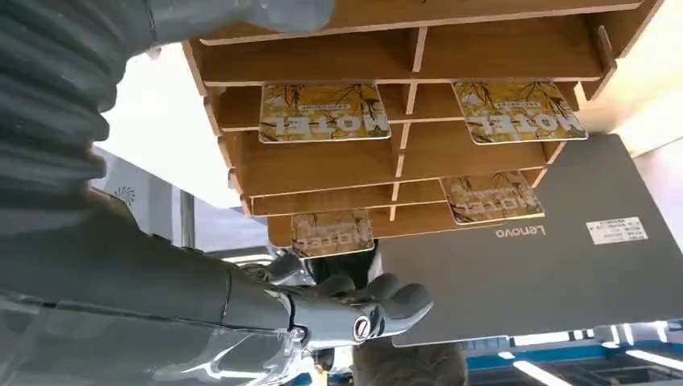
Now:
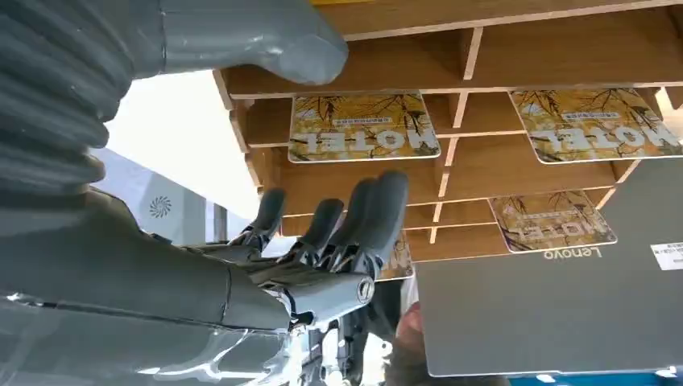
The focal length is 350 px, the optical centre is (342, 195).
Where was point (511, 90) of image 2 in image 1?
[454, 81]
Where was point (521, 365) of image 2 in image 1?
[479, 331]
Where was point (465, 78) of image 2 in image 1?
[414, 70]
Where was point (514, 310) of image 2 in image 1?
[468, 284]
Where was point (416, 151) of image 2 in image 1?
[370, 133]
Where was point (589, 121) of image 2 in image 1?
[516, 109]
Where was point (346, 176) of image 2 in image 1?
[311, 158]
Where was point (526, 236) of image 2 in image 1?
[470, 210]
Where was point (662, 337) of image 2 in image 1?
[591, 301]
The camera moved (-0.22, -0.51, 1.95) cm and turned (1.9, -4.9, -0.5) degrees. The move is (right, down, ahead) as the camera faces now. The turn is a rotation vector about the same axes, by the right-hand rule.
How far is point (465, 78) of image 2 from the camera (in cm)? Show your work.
Match in image 1: (414, 70)
Lens distortion: small
Corrected for the turn = (414, 70) rotated by (-1.9, 4.9, 0.5) degrees = (446, 81)
Disparity in x = 446 - 465 = -19 px
Pixels from centre = 446 - 342 = 104 px
Depth = (focal length × move right - pixels from centre × move ahead) / disparity = (350 × (-0.22) - 104 × 1.95) / (-19) = (-77 - 202.8) / (-19) = -279.8 / (-19) = 14.7 cm
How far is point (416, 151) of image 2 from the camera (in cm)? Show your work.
Match in image 1: (370, 133)
Lens distortion: small
Corrected for the turn = (370, 133) rotated by (-1.9, 4.9, 0.5) degrees = (401, 145)
Disparity in x = 401 - 416 = -15 px
Pixels from centre = 401 - 342 = 59 px
Depth = (focal length × move right - pixels from centre × move ahead) / disparity = (350 × (-0.22) - 59 × 1.95) / (-15) = (-77 - 115.05) / (-15) = -192.05 / (-15) = 12.8 cm
